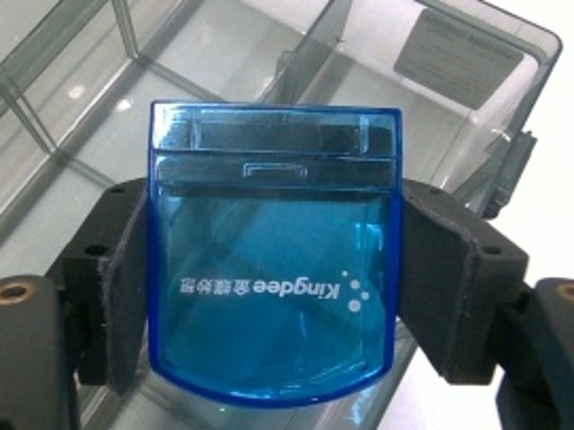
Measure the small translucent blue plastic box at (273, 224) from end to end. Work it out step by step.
Physical size ≈ 6.2 cm
Edges: (269, 406), (277, 107)
Size in pixels = √((277 - 269)² + (406 - 107)²) = 299 px
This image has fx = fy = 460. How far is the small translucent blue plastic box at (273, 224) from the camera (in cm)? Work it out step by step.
Depth = focal length × physical size / size in pixels = 460 × 6.2 / 299 = 9.5 cm
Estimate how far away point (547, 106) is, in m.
0.18
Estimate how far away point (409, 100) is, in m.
0.17
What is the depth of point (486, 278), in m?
0.08
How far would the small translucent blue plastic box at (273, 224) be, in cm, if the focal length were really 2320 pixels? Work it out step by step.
Depth = focal length × physical size / size in pixels = 2320 × 6.2 / 299 = 48.1 cm
